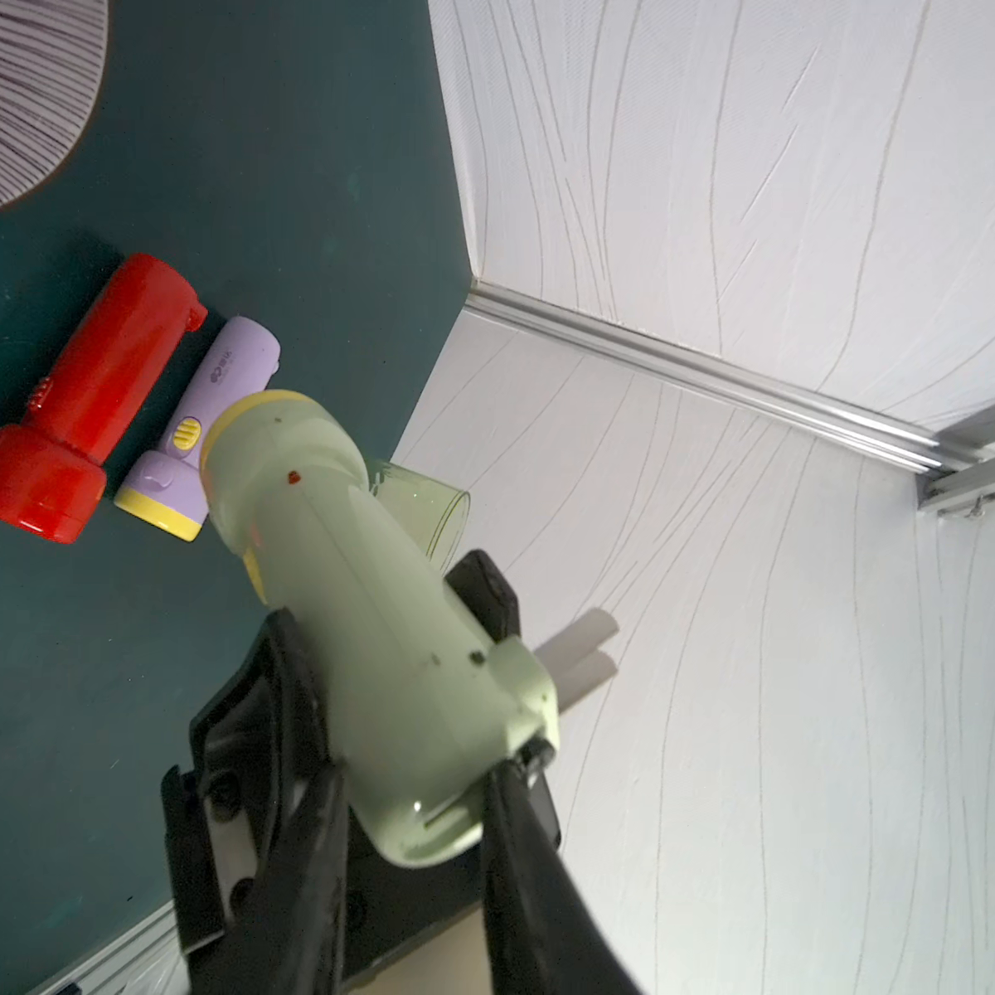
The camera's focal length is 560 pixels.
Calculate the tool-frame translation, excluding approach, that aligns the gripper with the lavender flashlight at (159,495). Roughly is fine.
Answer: Left 0.13 m, down 0.05 m.
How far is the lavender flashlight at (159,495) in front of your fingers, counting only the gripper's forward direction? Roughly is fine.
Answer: 0.19 m.
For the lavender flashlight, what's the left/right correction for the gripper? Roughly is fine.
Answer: Left 0.13 m.
